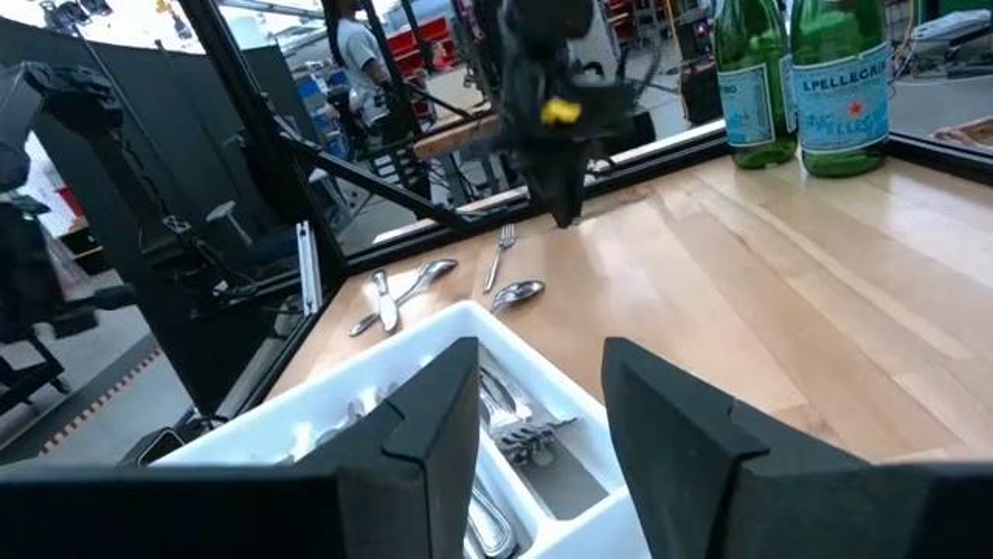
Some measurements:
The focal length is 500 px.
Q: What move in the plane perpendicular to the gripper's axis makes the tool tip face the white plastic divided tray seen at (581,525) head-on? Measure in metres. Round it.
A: right 0.03, down 0.13
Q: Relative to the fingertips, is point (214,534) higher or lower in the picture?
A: lower
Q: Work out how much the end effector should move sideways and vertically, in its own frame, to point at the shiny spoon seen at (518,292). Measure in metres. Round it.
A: right 0.01, down 0.15
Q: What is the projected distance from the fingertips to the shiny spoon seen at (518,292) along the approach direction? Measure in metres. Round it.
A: 0.41
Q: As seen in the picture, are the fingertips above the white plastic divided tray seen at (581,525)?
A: yes
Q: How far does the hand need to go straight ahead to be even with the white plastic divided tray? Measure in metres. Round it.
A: 0.08
